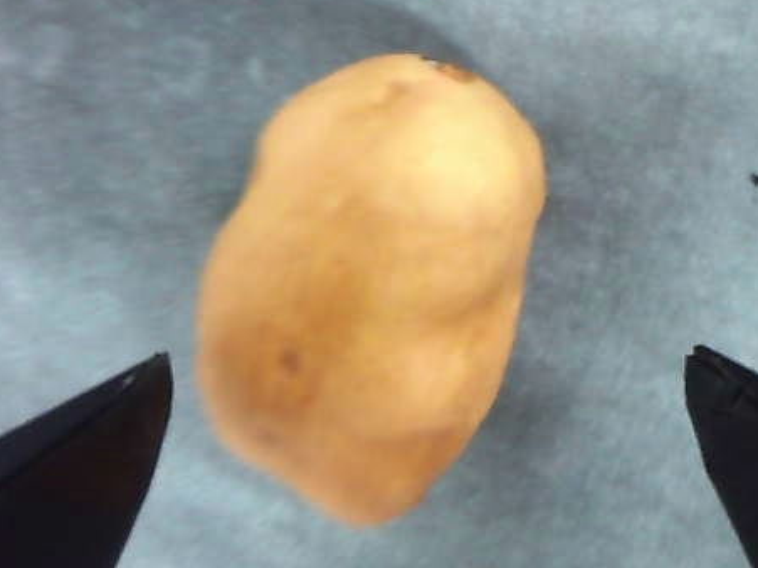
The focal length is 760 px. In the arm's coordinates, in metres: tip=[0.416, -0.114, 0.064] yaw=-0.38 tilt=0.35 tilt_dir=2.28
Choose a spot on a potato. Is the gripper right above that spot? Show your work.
Potato: at (375, 283)
Going straight down, the gripper lands at: (435, 370)
Offset right in the image ≈ -0.010 m
Offset up in the image ≈ 0.017 m
Image right, in the arm's axes = (cos(yaw), sin(yaw)) = (cos(-0.38), sin(-0.38)) = (0.929, -0.371)
Image up, in the arm's axes = (-sin(yaw), cos(yaw)) = (0.371, 0.929)
Move = offset right × image right + offset up × image up = -0.010 × (0.929, -0.371) + 0.017 × (0.371, 0.929) = (-0.003, 0.020) m
New position = tip + move = (0.416, -0.114) + (-0.003, 0.020) = (0.413, -0.094) m
Distance to move = √((-0.003)² + 0.020²) = 0.02022 m
Lined up (within 0.02 m)? 0.02022 ≥ 0.02, so no
